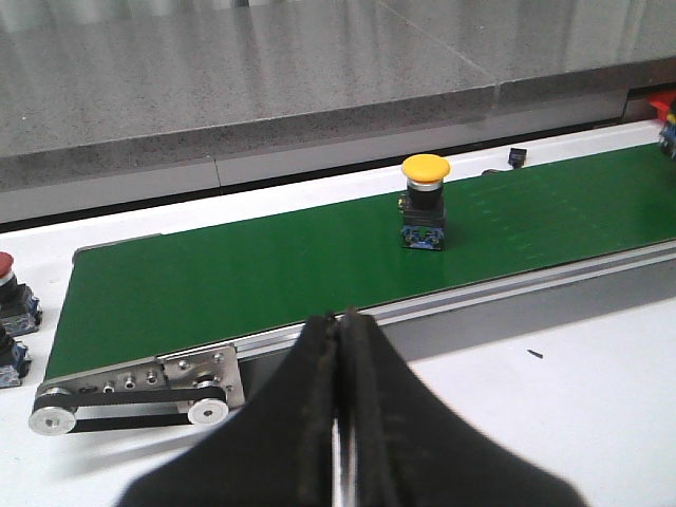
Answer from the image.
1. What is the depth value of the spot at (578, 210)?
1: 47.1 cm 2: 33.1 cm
1
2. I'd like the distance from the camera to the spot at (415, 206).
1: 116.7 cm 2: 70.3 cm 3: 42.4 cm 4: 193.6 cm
3
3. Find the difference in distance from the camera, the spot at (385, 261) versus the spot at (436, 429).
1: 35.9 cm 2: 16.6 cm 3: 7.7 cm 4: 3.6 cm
1
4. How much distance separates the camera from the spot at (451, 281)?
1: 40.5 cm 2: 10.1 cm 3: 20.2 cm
1
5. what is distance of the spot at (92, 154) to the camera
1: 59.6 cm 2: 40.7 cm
1
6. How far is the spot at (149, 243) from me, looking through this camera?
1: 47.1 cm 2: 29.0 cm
1
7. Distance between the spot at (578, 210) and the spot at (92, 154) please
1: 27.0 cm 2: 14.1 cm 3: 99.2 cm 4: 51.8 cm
4
